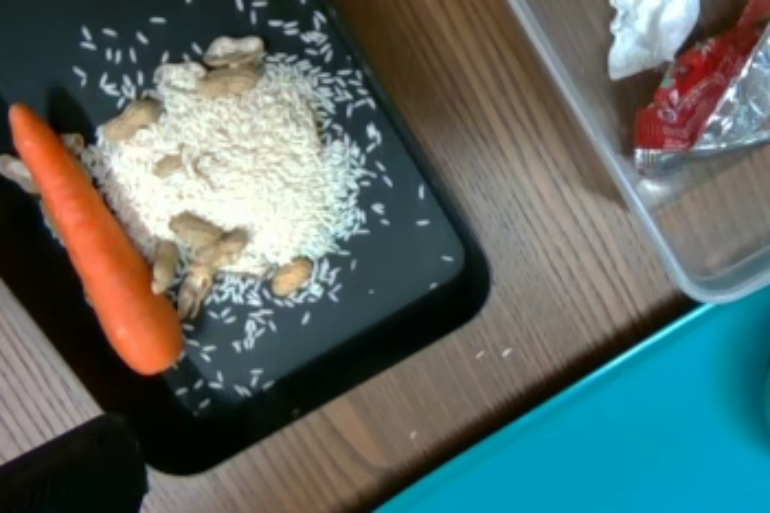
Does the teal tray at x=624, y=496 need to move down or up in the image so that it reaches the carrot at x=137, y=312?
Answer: up
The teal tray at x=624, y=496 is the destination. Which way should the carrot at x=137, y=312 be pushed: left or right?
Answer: right
